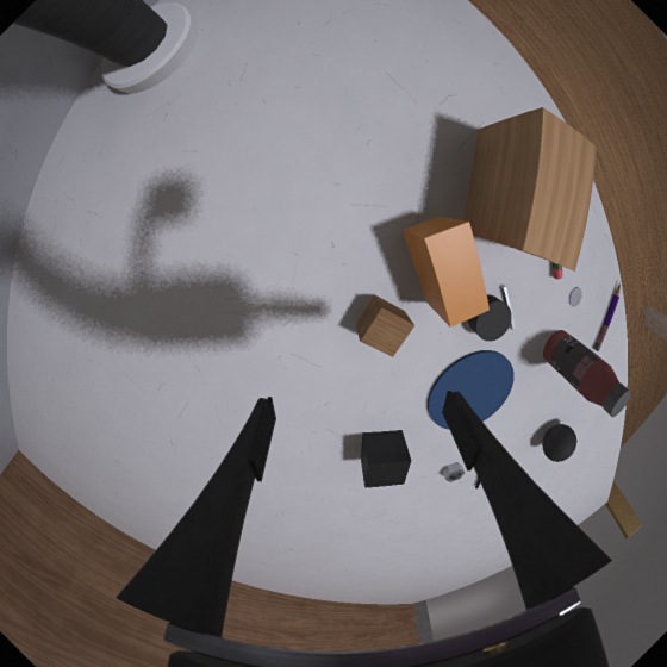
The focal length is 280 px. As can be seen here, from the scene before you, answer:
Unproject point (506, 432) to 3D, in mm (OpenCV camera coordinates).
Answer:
(231, 132, 304)

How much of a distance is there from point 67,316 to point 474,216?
40.9cm

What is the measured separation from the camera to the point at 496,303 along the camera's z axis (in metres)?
0.204

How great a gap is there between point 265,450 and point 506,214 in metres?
0.180

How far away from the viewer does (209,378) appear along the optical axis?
0.810 ft

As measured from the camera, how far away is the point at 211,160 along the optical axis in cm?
16.4

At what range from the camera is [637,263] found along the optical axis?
109.3cm

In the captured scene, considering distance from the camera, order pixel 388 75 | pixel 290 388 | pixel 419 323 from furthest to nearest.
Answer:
pixel 290 388 → pixel 419 323 → pixel 388 75

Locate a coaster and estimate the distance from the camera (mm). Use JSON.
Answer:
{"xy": [477, 384], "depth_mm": 257}

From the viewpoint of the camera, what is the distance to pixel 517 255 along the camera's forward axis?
20.3 cm

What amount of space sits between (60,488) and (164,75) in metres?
0.935

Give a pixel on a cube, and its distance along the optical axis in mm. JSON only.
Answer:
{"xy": [385, 459], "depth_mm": 249}

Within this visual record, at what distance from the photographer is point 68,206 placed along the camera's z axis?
16.0cm

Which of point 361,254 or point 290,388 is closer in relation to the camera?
point 361,254

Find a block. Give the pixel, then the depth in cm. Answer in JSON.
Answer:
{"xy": [384, 325], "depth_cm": 19.6}

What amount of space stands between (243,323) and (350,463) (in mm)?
208

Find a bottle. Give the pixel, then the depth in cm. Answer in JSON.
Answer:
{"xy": [586, 372], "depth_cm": 18.3}

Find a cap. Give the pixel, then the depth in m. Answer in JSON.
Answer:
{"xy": [492, 320], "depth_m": 0.211}

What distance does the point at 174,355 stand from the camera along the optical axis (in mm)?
235

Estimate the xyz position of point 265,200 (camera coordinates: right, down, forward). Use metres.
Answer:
(-0.050, -0.096, 0.181)

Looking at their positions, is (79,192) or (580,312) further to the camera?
(580,312)

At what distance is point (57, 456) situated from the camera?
1.103 feet
